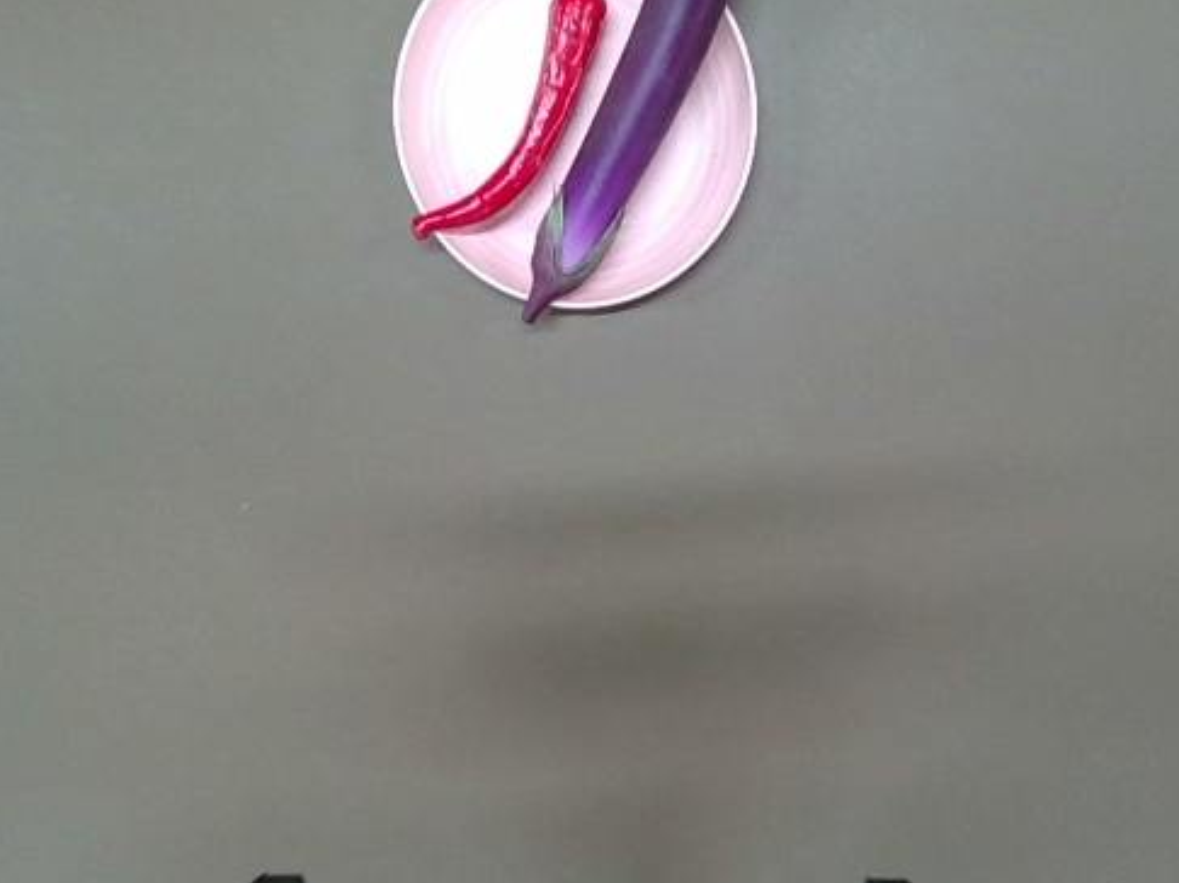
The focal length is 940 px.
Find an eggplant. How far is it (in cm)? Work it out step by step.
Location: (670, 37)
Opposite edges: (596, 121), (658, 147)
Span in pixels = √((658 - 596)² + (147 - 121)²) = 67 px
Physical span ≈ 3.5 cm
Depth = focal length × physical span / span in pixels = 940 × 3.5 / 67 = 49.1 cm
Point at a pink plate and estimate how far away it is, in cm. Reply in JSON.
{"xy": [476, 35], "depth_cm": 51.2}
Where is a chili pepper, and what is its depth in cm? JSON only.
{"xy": [578, 10], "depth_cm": 48.6}
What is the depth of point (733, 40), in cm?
49.4
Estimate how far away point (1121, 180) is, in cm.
51.6
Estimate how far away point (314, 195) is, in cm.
53.8
